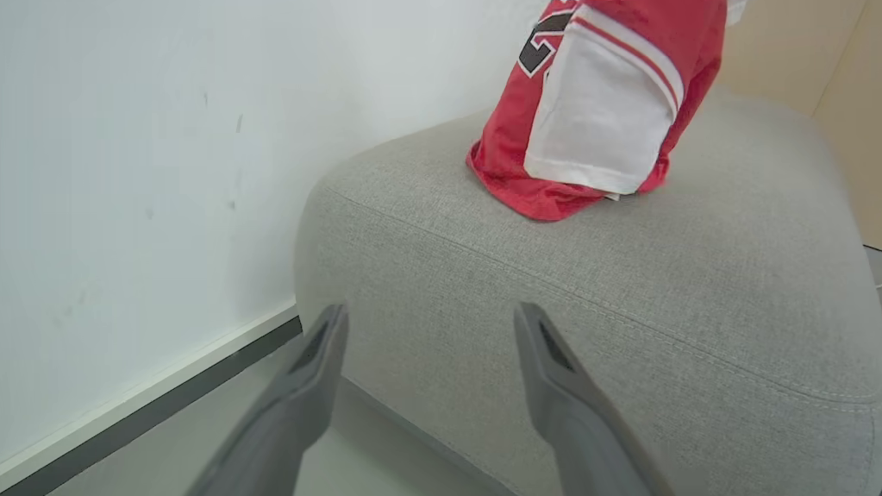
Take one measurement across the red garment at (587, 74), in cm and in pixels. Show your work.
True span ≈ 15.2 cm
Opposite edges: (526, 43), (686, 126)
Span in the image = sqrt((686 - 526)^2 + (126 - 43)^2) = 180 px
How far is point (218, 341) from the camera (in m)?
0.566
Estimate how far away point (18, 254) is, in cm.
35.6
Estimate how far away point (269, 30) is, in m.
0.463
